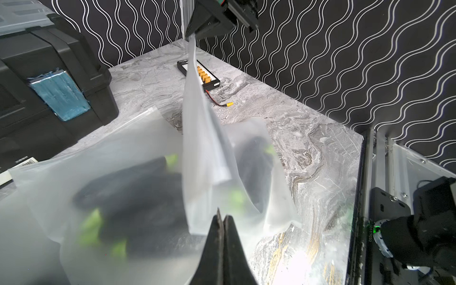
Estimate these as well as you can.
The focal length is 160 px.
Determine whether the black toolbox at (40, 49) is within 20 inches of the end-effector fingertips. (Y/N)
Answer:
Y
